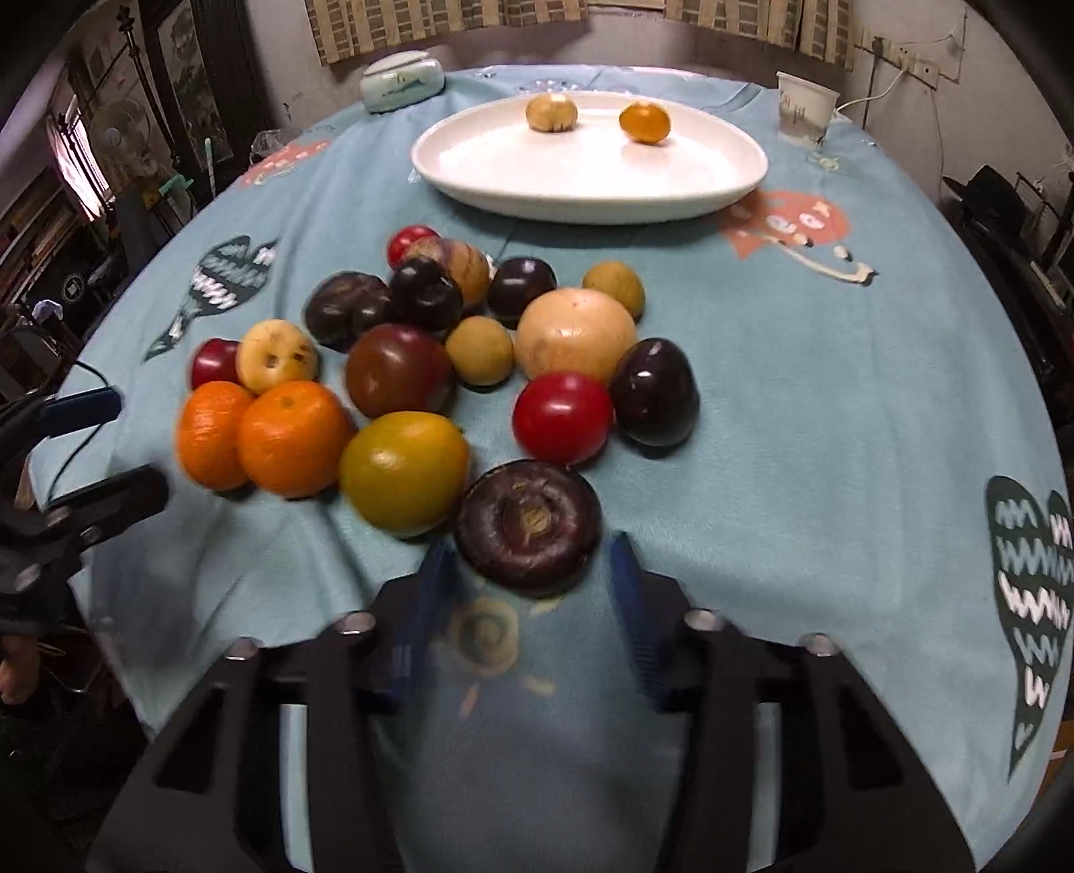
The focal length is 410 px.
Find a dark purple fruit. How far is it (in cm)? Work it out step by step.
Position in the image: (527, 528)
Edge pixels: (466, 493), (590, 554)
Span in the image = sqrt((590 - 466)**2 + (554 - 493)**2) = 138 px
Real span ~ 4.0 cm
Distance from the camera = focal length * real span / span in the image = 410 * 4.0 / 138 = 11.9 cm
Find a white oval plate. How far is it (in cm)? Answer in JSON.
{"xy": [482, 156], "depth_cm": 27.3}
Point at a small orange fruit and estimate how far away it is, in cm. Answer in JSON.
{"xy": [207, 434], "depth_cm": 12.5}
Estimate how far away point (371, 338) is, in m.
0.136
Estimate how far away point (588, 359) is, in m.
0.140
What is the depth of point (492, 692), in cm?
10.5
